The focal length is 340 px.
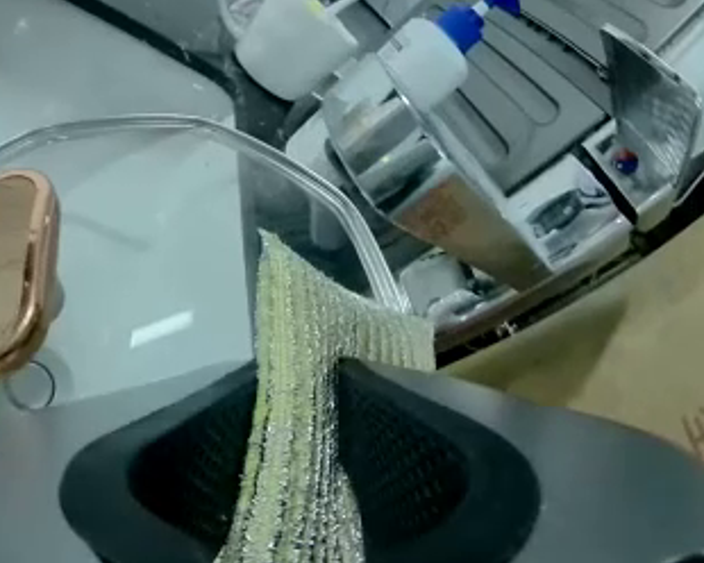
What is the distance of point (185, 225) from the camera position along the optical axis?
0.240 m

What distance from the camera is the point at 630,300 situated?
16.3 cm

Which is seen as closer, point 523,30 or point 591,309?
point 591,309

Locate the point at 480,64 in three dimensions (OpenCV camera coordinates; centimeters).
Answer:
(23.4, -36.2, 50.1)

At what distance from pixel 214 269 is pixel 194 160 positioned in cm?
12.5

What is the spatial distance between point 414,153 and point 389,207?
0.037ft

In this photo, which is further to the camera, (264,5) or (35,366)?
(264,5)

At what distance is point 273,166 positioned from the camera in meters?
0.204

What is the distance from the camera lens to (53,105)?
0.607ft

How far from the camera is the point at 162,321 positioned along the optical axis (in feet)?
0.727

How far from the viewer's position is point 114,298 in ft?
0.765

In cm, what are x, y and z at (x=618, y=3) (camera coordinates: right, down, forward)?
(42.1, -37.8, 33.8)

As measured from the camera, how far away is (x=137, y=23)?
180 millimetres

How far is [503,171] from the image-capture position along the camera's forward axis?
18.25 inches

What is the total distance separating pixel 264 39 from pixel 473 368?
1.022 ft

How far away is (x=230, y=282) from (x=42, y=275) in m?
0.112

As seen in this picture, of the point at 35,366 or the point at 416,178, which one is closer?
the point at 416,178
